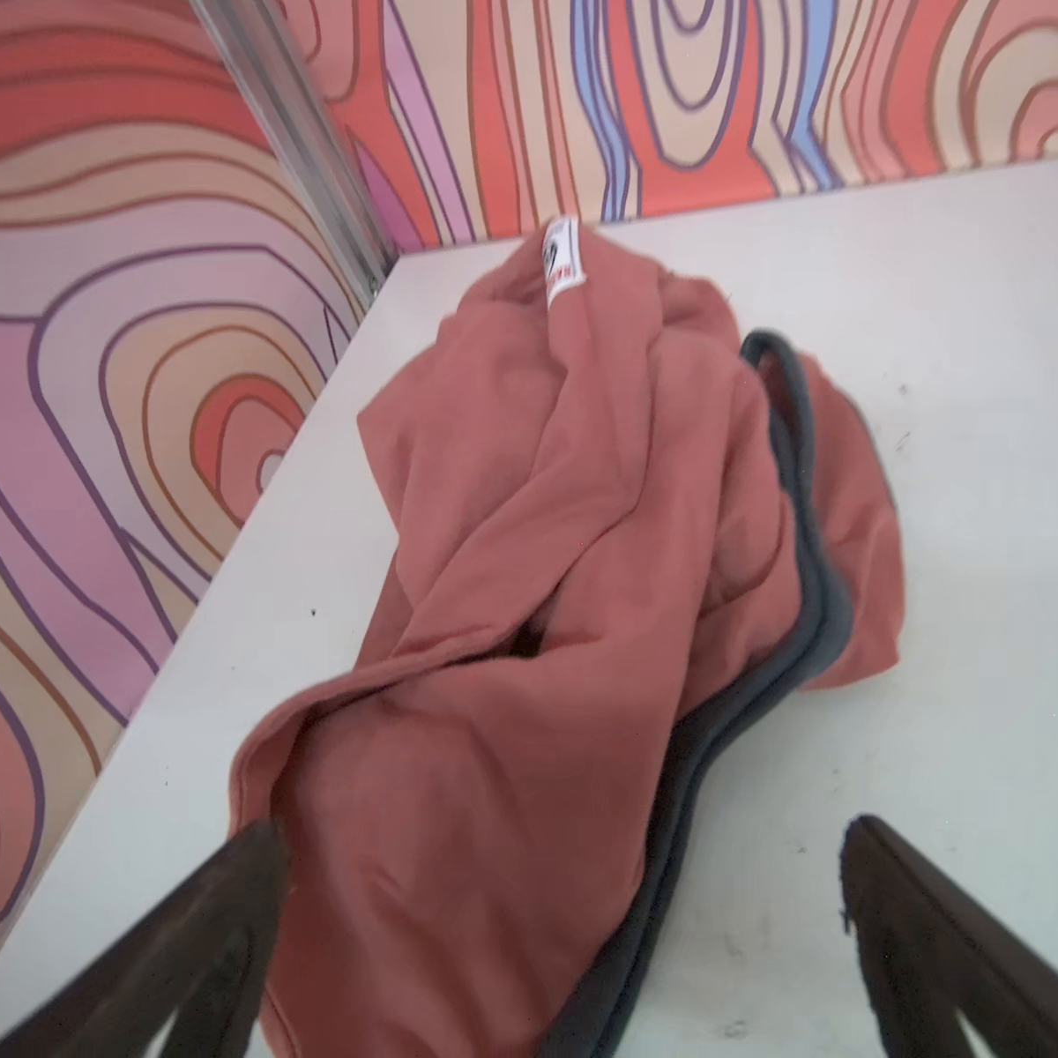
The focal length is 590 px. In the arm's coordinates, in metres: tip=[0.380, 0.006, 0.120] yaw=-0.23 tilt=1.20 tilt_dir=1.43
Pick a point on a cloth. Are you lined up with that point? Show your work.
Cloth: at (580, 550)
Where the gripper would land if lowered vertically: (634, 950)
Error right in the picture ~ -0.002 m
Error up in the picture ~ 0.096 m
Picture right, in the arm's axes = (cos(yaw), sin(yaw)) = (cos(-0.23), sin(-0.23)) = (0.974, -0.228)
Picture up, in the arm's axes = (-sin(yaw), cos(yaw)) = (0.228, 0.974)
Move = error right * picture right + error up * picture up = -0.002 * (0.974, -0.228) + 0.096 * (0.228, 0.974) = (0.020, 0.094) m
New position = tip + move = (0.380, 0.006) + (0.020, 0.094) = (0.400, 0.100) m
Length of the move = sqrt(0.020**2 + 0.094**2) = 0.096 m
Lined up (within 0.02 m)? 0.096 >= 0.02, so no
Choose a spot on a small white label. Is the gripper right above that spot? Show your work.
Small white label: at (562, 260)
Where the gripper would land if lowered vertically: (634, 950)
Error right in the picture ~ 0.004 m
Error up in the picture ~ 0.195 m
Picture right, in the arm's axes = (cos(yaw), sin(yaw)) = (cos(-0.23), sin(-0.23)) = (0.974, -0.228)
Picture up, in the arm's axes = (-sin(yaw), cos(yaw)) = (0.228, 0.974)
Move = error right * picture right + error up * picture up = 0.004 * (0.974, -0.228) + 0.195 * (0.228, 0.974) = (0.048, 0.189) m
New position = tip + move = (0.380, 0.006) + (0.048, 0.189) = (0.428, 0.195) m
Length of the move = sqrt(0.048**2 + 0.189**2) = 0.195 m
Lined up (within 0.02 m)? 0.195 >= 0.02, so no
